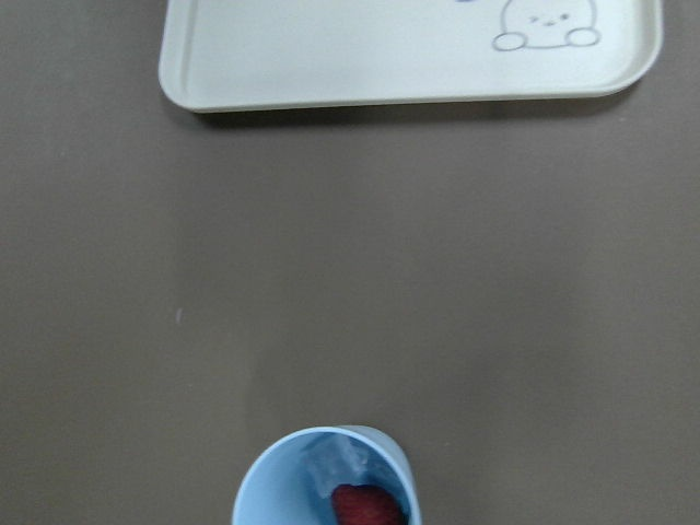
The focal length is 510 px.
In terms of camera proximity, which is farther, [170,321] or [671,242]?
[170,321]

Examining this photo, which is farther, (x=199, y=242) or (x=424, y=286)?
(x=199, y=242)

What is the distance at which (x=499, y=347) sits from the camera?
275 mm

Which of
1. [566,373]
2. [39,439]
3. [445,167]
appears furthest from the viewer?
[39,439]

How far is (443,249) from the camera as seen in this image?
0.29m

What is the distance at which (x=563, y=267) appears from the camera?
27.6 centimetres

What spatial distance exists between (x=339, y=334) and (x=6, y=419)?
0.751 ft

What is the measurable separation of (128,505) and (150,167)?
0.697 ft

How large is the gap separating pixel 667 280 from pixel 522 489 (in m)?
0.13

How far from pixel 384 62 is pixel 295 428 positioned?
229 millimetres

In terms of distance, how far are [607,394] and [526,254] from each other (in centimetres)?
8.3

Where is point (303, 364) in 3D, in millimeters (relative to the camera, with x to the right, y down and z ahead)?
(-28, 61, 295)

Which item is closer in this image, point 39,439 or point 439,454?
point 439,454

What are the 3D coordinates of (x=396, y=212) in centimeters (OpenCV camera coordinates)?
(2.7, -2.9, 30.0)

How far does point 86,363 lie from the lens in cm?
32.3

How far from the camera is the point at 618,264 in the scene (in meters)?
0.27

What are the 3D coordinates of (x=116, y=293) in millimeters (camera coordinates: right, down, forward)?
(-152, 21, 328)

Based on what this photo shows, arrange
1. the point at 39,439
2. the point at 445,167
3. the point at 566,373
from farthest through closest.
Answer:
the point at 39,439 > the point at 445,167 > the point at 566,373

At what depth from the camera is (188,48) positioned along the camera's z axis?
0.35 m

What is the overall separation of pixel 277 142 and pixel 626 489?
275mm

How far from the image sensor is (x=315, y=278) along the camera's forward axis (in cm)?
30.3

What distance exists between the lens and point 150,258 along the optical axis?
0.33m

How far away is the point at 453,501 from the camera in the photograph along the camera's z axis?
0.27 metres
